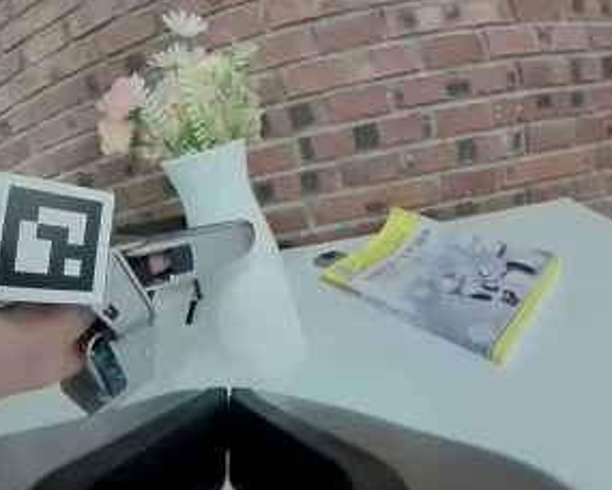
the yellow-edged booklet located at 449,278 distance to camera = 400 millimetres
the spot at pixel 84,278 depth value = 144 millimetres
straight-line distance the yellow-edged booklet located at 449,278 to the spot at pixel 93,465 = 413 millimetres
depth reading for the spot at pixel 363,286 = 424 millimetres
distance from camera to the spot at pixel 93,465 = 51 millimetres
